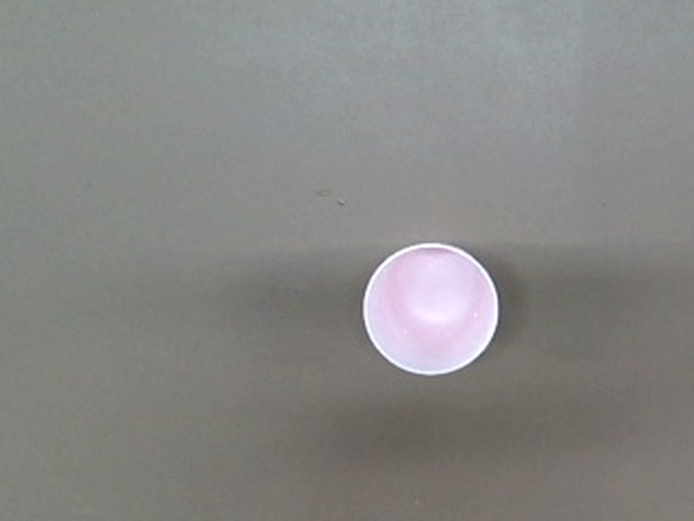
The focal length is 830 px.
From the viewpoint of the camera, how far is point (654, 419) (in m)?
0.541

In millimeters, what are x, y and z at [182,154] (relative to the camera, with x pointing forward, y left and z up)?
(559, 102, 66)

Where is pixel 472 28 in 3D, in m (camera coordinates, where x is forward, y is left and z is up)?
(0.520, -0.079, 0.143)

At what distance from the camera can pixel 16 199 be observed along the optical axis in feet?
1.901

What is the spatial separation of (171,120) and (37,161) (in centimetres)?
9.2

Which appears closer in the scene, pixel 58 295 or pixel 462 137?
pixel 462 137

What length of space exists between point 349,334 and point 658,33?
278 mm

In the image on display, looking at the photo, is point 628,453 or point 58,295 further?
point 58,295

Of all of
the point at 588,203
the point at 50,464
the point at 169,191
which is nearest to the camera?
the point at 588,203

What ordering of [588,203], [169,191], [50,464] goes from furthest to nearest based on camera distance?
[50,464]
[169,191]
[588,203]

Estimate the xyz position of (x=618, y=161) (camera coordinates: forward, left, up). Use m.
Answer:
(0.519, -0.174, 0.064)

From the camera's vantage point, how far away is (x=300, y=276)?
561 millimetres

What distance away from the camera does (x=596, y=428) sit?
548 millimetres

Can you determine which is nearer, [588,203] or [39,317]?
[588,203]

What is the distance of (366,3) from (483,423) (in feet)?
0.932

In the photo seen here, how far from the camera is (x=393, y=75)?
53.1cm

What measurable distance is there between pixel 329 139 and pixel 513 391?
20.7cm

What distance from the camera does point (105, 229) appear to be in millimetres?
574

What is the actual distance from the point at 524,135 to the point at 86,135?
279mm

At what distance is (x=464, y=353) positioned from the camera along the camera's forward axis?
502 mm

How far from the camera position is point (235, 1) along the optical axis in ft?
1.767

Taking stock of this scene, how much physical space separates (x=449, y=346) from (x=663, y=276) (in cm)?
15.0

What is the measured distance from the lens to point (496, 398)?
55.5 centimetres
